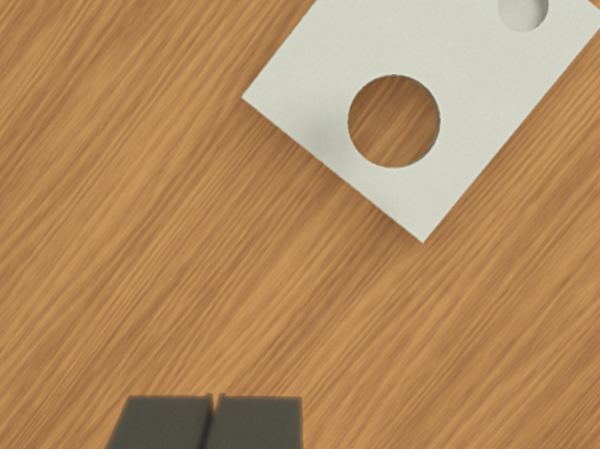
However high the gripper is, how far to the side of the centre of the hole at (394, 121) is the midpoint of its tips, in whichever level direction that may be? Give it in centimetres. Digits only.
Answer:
6
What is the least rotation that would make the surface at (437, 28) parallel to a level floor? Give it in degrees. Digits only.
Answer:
0
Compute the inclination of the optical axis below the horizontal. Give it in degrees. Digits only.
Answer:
83
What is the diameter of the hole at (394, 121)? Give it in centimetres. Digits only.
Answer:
4
